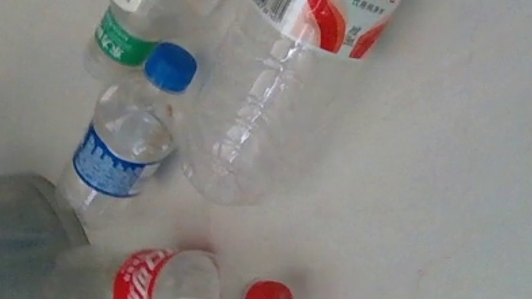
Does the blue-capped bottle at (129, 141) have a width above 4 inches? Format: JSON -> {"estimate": false}
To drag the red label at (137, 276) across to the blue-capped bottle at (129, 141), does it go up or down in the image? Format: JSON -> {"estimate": "up"}
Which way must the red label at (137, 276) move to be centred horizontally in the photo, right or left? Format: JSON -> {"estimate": "right"}
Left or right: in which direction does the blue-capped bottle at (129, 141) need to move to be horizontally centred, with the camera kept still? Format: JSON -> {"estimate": "right"}
